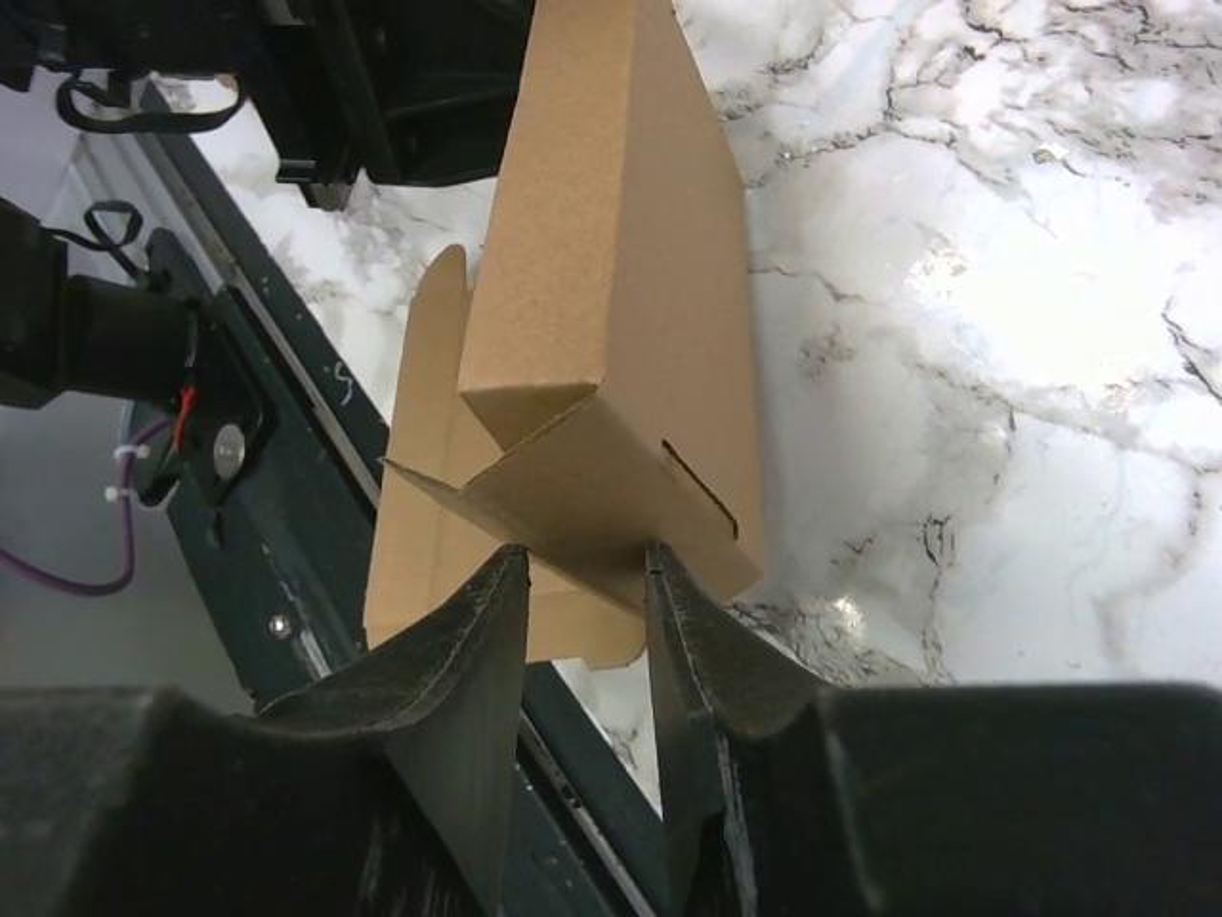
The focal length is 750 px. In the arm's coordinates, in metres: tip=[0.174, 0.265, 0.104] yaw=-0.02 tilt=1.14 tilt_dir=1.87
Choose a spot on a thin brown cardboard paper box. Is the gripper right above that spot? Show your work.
Thin brown cardboard paper box: pixel (575, 425)
Spot straight below the gripper: (585, 561)
Gap right in the image: about 0.024 m
Gap up in the image: about 0.018 m
Image right, in the arm's axes = (cos(yaw), sin(yaw)) = (cos(-0.02), sin(-0.02)) = (1.000, -0.020)
Image up, in the arm's axes = (-sin(yaw), cos(yaw)) = (0.020, 1.000)
Move = gap right * image right + gap up * image up = 0.024 * (1.000, -0.020) + 0.018 * (0.020, 1.000) = (0.024, 0.018) m
Goal = tip + move = (0.174, 0.265) + (0.024, 0.018) = (0.198, 0.283) m
Length of the move = sqrt(0.024^2 + 0.018^2) = 0.030 m
Lined up (within 0.02 m)? 0.030 >= 0.02, so no
